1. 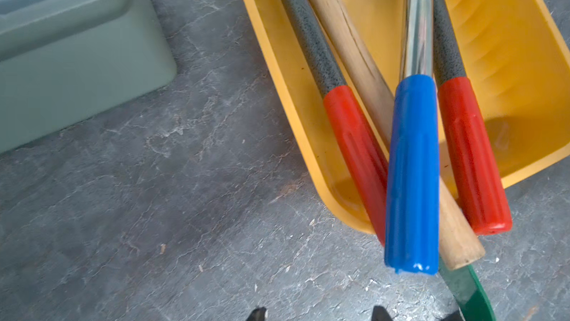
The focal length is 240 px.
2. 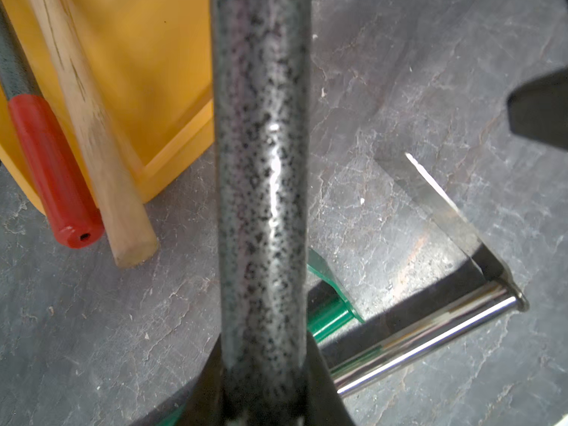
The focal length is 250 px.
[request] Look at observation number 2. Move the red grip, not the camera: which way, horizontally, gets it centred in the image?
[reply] Right.
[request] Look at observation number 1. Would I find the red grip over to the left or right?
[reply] Right.
